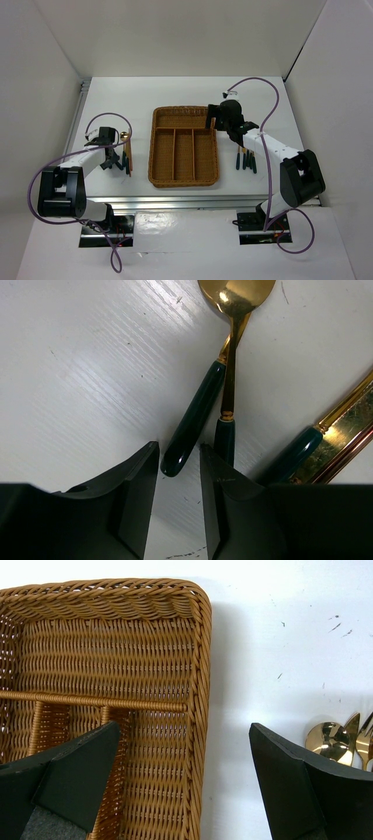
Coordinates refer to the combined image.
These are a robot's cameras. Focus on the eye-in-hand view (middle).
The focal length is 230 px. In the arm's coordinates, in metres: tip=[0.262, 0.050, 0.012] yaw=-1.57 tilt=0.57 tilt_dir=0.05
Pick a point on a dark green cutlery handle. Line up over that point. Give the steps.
Dark green cutlery handle: at (195, 417)
Going straight down, the gripper lands at: (177, 447)
Gap right in the image ≈ 0.012 m
Gap up in the image ≈ 0.022 m
Image right, in the arm's axes = (cos(yaw), sin(yaw)) = (cos(-1.57), sin(-1.57)) = (0.001, -1.000)
Image up, in the arm's axes = (-sin(yaw), cos(yaw)) = (1.000, 0.001)
Move = gap right × image right + gap up × image up = 0.012 × (0.001, -1.000) + 0.022 × (1.000, 0.001) = (0.022, -0.012) m
New position = tip + move = (0.262, 0.050) + (0.022, -0.012) = (0.284, 0.038) m
Distance to move = √(0.022² + (-0.012)²) = 0.025 m
Lined up before moving (within 0.02 m)? 0.025 ≥ 0.02, so no
